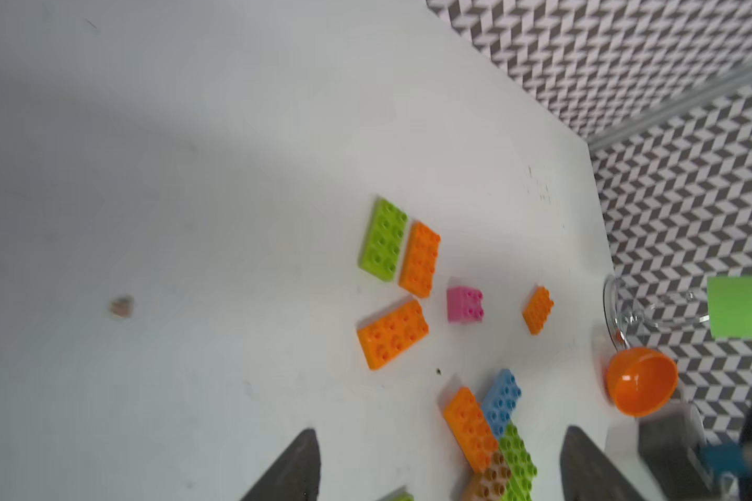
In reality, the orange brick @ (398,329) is 3.2cm wide.
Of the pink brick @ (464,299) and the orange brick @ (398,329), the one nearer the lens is the orange brick.
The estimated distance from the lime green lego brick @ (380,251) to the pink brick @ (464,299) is 10.3cm.
